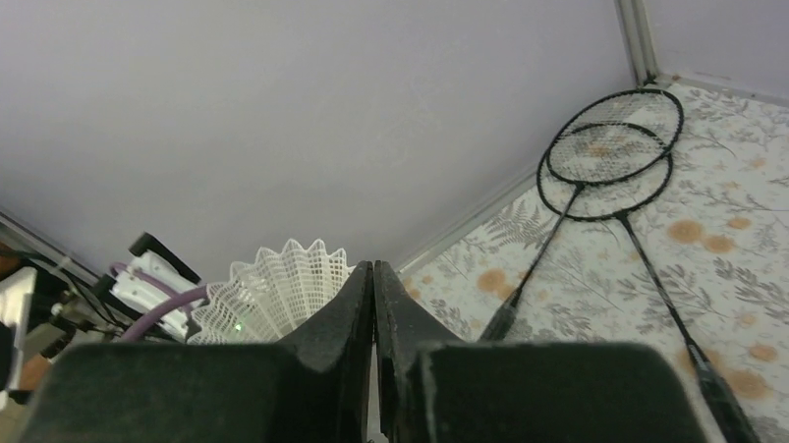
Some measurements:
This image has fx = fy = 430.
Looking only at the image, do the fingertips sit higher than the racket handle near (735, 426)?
yep

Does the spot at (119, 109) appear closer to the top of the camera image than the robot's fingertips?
yep

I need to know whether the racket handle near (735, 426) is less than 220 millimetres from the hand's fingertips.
nope

